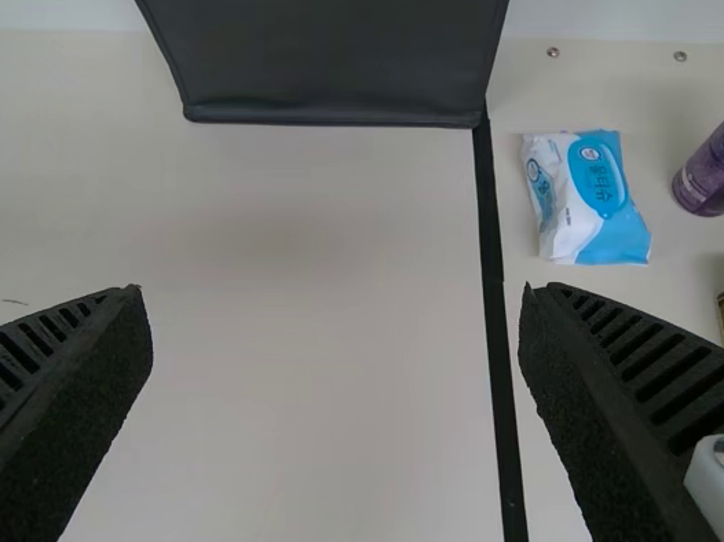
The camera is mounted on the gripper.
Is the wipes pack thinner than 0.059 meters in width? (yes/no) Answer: no
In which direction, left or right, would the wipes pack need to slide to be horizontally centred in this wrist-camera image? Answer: left
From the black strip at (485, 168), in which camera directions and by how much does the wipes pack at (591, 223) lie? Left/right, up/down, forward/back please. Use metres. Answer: right by 0.069 meters / down by 0.060 meters / back by 0.085 meters
